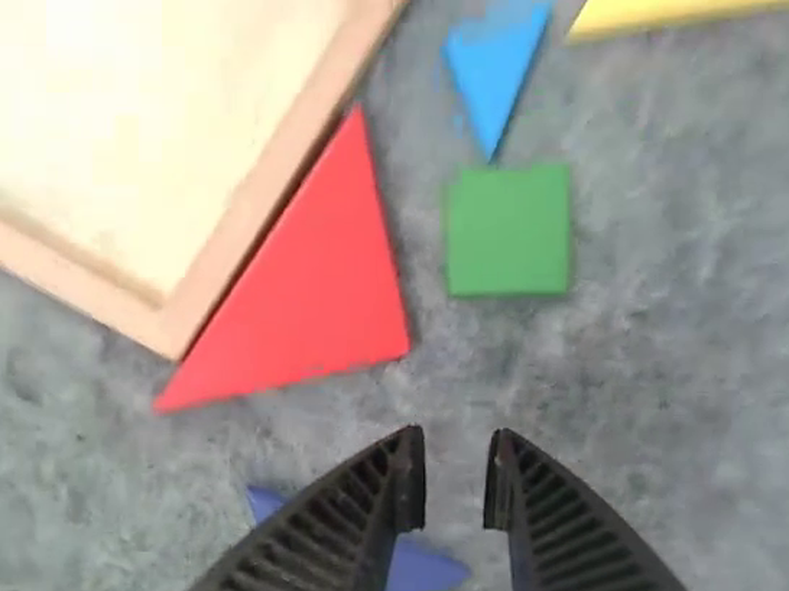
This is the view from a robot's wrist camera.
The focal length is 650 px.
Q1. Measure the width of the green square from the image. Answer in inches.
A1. roughly 1.4 in

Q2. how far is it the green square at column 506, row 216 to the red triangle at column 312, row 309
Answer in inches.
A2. roughly 2.4 in

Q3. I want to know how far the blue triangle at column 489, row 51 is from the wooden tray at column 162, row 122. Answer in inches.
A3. roughly 3.6 in

